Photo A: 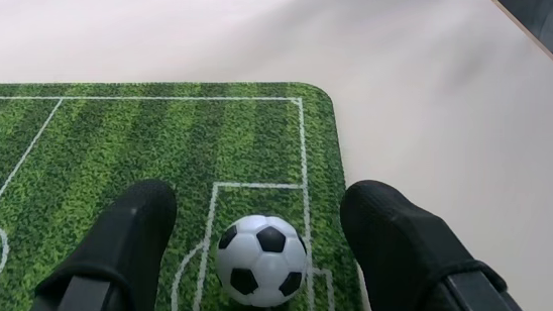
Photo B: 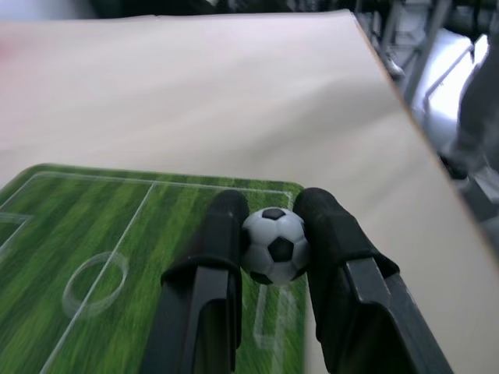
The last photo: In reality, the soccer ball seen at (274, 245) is 1.6cm wide.
